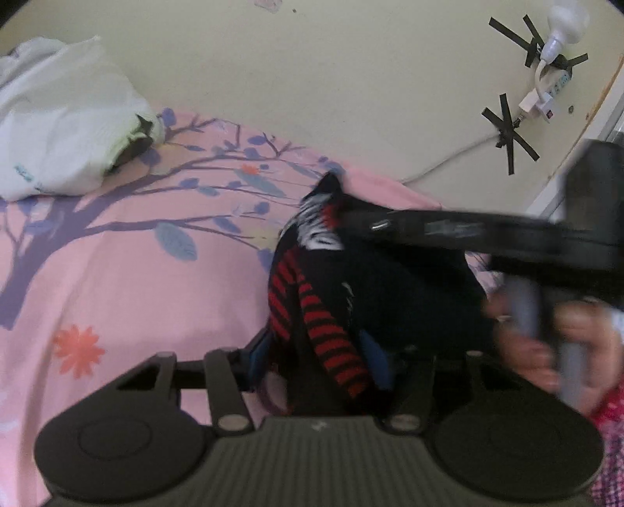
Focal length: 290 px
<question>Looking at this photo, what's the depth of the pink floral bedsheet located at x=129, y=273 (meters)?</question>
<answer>0.162 meters.</answer>
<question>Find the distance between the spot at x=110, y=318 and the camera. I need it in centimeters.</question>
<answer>13.7 centimeters.</answer>
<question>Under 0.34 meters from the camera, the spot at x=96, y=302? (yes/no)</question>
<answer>Yes.</answer>
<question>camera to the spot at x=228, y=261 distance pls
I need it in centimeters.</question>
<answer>21.3 centimeters.</answer>
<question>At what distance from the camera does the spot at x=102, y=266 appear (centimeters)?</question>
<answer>15.4 centimeters.</answer>
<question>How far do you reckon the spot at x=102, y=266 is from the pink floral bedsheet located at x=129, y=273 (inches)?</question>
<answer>0.8 inches.</answer>
